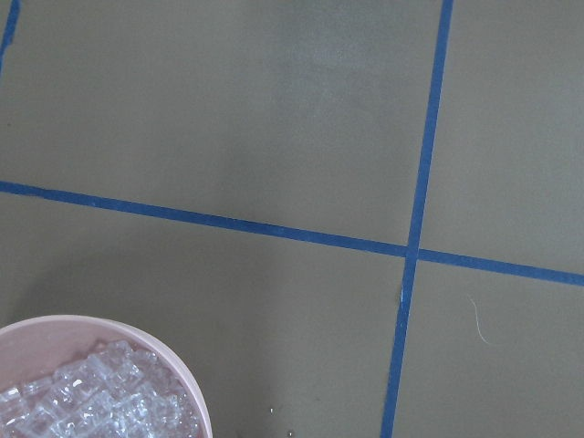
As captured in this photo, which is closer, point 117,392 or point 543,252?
point 117,392

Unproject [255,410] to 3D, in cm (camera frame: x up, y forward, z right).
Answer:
(-16.9, 36.9, -3.3)

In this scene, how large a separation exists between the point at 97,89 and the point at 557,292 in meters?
0.461

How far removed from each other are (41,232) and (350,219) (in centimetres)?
28.0

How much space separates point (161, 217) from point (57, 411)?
173 mm

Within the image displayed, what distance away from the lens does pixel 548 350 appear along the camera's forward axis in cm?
37.6

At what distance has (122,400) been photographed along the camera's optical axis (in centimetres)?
32.3

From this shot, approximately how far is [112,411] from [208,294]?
115 millimetres

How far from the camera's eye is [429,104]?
1.293ft

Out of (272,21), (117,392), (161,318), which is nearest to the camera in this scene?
(117,392)

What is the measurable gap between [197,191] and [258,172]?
5.8 centimetres

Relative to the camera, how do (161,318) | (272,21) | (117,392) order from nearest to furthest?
(117,392) < (161,318) < (272,21)

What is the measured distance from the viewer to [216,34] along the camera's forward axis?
39.8 cm

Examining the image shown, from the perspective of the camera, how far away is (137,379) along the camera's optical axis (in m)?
0.332

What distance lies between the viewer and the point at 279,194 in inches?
15.18

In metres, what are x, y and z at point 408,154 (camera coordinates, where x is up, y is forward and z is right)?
(0.058, 0.390, 0.106)

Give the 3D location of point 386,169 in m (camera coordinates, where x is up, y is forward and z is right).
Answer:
(0.045, 0.388, 0.086)

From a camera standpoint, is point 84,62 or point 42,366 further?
point 84,62

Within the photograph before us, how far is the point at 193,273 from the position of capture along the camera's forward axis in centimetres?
37.9

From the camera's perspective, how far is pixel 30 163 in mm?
386

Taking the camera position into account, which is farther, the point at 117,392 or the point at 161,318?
the point at 161,318

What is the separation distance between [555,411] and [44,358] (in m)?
0.439

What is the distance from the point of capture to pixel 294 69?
0.396m
